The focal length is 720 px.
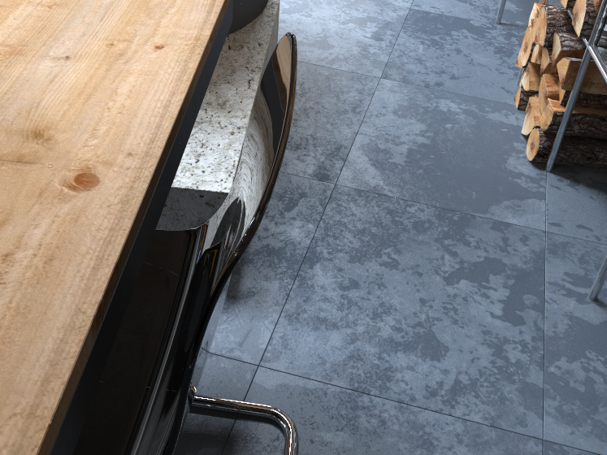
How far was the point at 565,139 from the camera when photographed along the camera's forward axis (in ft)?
7.18

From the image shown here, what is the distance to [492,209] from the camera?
6.66 ft

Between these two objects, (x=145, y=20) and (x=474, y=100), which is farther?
(x=474, y=100)

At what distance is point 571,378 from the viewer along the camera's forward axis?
1567 mm

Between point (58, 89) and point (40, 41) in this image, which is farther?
point (40, 41)

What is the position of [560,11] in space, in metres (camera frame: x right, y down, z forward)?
(0.79, -0.66, 2.19)

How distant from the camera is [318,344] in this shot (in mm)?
1592

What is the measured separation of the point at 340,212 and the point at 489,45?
134 centimetres

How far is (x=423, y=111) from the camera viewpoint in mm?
2431

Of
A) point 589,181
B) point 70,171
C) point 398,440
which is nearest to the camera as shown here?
point 70,171

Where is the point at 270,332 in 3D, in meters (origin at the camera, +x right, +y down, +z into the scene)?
(-0.07, 0.23, 1.61)

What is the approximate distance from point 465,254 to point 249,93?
2.35 ft

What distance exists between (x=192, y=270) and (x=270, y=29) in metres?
1.33

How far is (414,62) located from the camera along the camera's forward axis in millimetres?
2719

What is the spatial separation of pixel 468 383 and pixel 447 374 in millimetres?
48

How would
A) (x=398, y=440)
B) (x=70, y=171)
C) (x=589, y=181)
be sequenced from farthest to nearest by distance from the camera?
1. (x=589, y=181)
2. (x=398, y=440)
3. (x=70, y=171)

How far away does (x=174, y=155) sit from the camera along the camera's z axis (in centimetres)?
92

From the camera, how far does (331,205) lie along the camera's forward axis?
198 cm

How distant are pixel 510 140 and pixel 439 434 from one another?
3.95 feet

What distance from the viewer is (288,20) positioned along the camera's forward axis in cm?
292

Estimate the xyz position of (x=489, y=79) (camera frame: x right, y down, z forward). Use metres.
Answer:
(0.69, -0.55, 2.66)

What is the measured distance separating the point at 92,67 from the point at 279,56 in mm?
276

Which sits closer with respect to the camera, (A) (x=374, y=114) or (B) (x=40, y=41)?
(B) (x=40, y=41)
